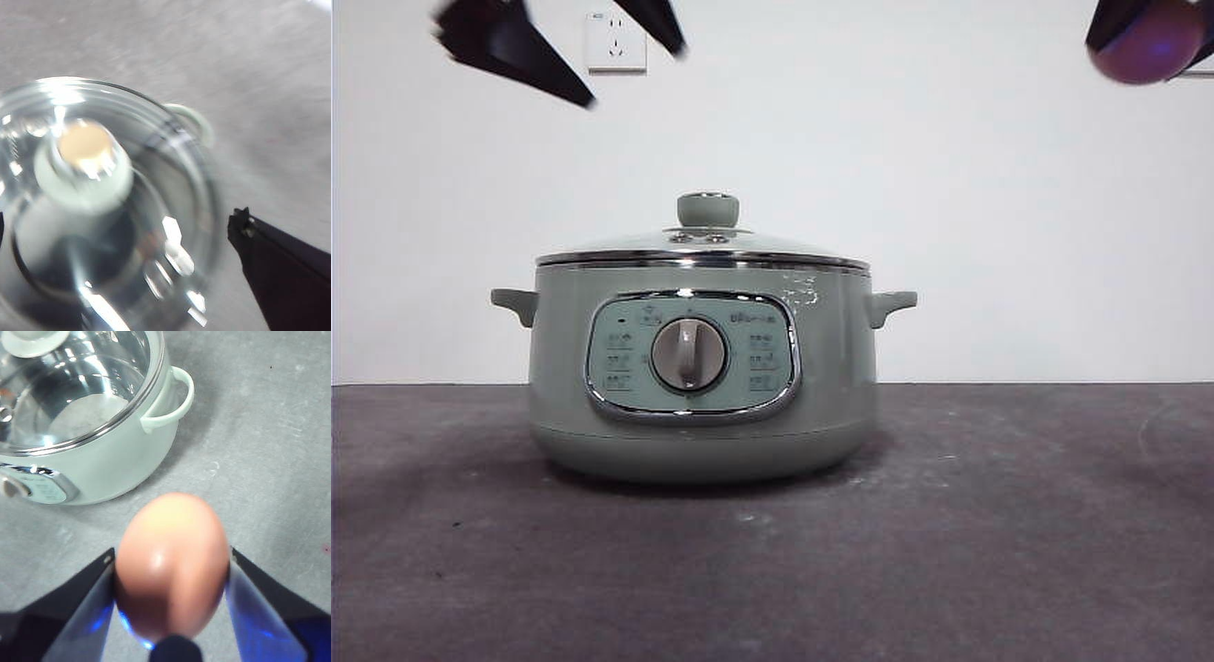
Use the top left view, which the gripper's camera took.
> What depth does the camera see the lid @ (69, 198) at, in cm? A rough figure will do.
24
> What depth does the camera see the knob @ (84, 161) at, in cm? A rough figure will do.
23
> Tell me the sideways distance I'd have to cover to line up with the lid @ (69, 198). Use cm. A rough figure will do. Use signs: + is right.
-4
